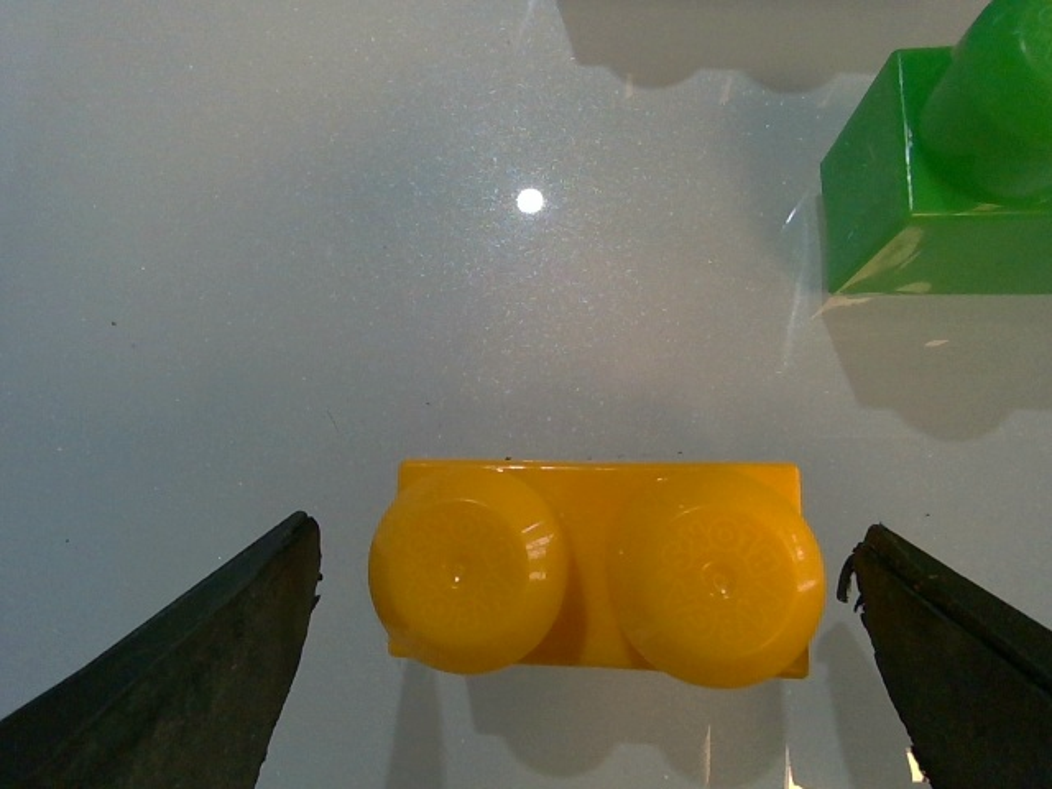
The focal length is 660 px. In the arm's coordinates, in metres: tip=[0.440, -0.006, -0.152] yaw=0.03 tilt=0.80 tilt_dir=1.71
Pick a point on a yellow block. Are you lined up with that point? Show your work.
Yellow block: at (674, 567)
Spot straight below the gripper: (581, 541)
Gap right in the picture ≈ 0.011 m
Gap up in the picture ≈ -0.005 m
Picture right, in the arm's axes = (cos(yaw), sin(yaw)) = (cos(0.03), sin(0.03)) = (1.000, 0.030)
Picture up, in the arm's axes = (-sin(yaw), cos(yaw)) = (-0.030, 1.000)
Move = gap right * picture right + gap up * picture up = 0.011 * (1.000, 0.030) + (-0.005) * (-0.030, 1.000) = (0.011, -0.005) m
Target = tip + move = (0.440, -0.006) + (0.011, -0.005) = (0.451, -0.011) m
Length of the move = sqrt(0.011^2 + (-0.005)^2) = 0.012 m
Lined up (within 0.02 m)? 0.012 < 0.02, so yes
